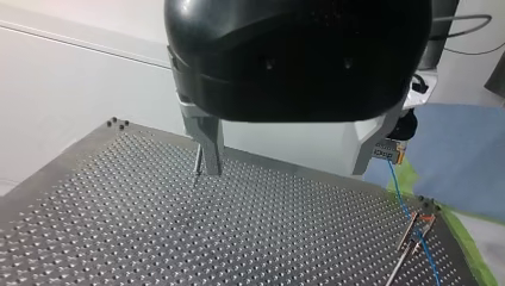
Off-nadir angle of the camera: 64 degrees
